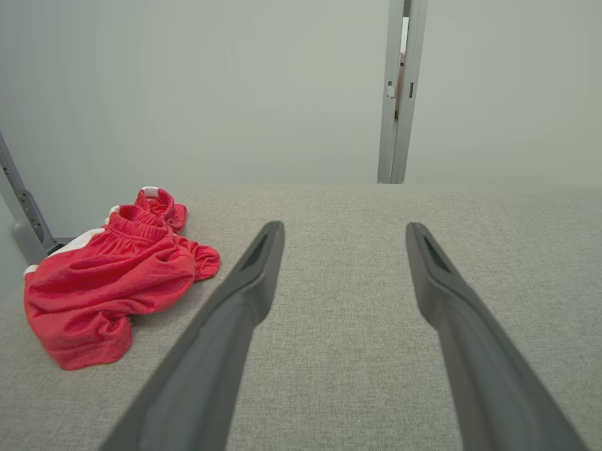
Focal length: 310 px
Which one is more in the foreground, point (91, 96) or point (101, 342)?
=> Point (101, 342)
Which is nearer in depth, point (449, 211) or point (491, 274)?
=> Point (491, 274)
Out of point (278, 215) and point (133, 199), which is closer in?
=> Point (278, 215)
